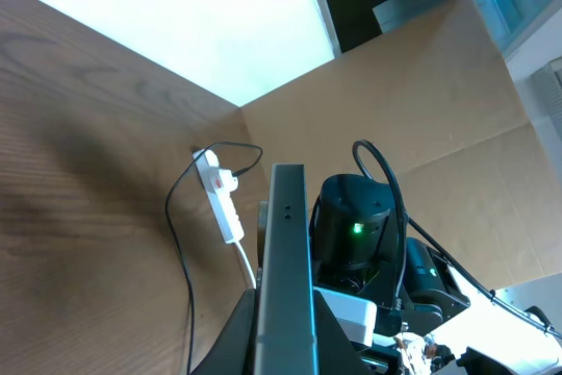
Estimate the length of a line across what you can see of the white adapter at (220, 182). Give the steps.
Real size ≈ 20.2 cm
Opposite edges: (208, 150), (241, 237)
Apparent size = √((241 - 208)² + (237 - 150)²) = 93 px
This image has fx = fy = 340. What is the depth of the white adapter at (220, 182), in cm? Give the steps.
Distance from the camera = focal length × real size / apparent size = 340 × 20.2 / 93 = 73.8 cm
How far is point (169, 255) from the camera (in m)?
0.527
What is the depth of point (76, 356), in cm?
33.4
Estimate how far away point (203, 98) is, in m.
0.899
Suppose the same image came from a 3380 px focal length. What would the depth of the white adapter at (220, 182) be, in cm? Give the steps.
Distance from the camera = focal length × real size / apparent size = 3380 × 20.2 / 93 = 734.2 cm
